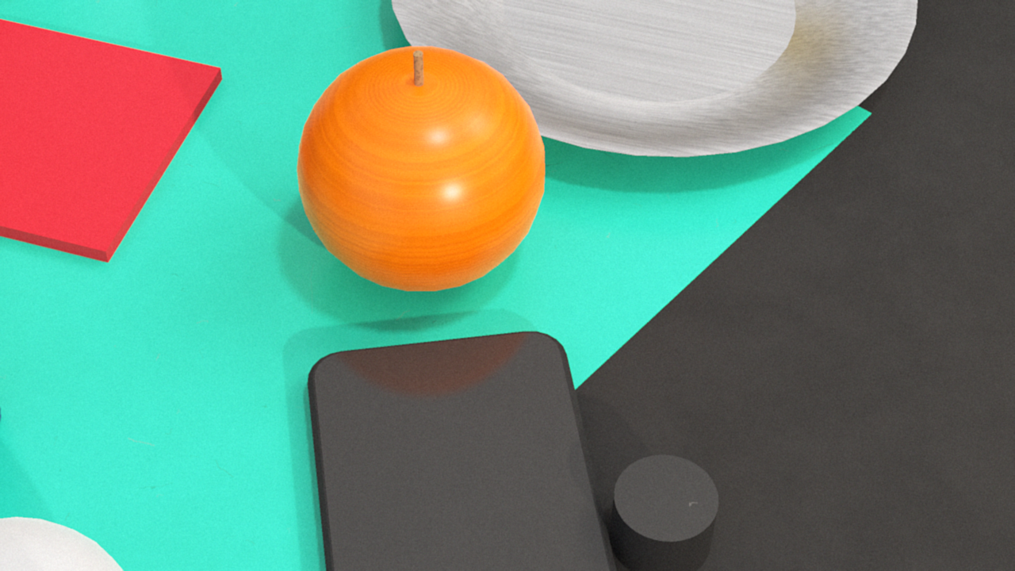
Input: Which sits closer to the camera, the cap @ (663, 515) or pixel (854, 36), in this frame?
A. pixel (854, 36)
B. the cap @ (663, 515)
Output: B. the cap @ (663, 515)
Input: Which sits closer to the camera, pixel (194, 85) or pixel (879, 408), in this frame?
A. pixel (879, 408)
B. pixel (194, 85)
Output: A. pixel (879, 408)
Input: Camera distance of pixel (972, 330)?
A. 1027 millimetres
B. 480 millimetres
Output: B. 480 millimetres
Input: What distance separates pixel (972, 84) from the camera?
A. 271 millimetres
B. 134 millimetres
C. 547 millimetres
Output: C. 547 millimetres
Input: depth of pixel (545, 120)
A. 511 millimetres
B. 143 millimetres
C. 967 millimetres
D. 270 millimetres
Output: A. 511 millimetres
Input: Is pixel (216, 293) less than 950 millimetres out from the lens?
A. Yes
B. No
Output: A. Yes
